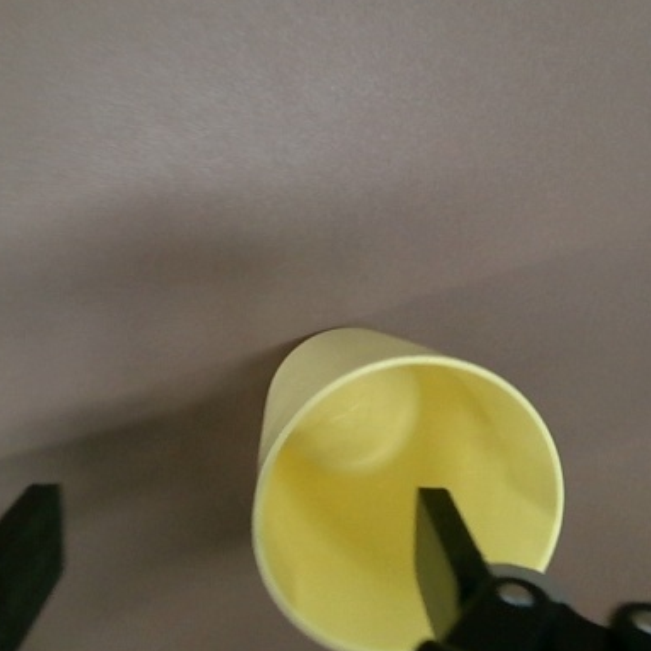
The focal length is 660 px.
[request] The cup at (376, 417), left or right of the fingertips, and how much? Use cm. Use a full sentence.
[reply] Relative to the jaws, the side-to-side position of the cup at (376, 417) is 4.5 cm to the right.
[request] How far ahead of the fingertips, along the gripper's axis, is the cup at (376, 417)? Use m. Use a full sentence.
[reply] Along the tool axis, the cup at (376, 417) sits beyond the tool tip by 0.076 m.
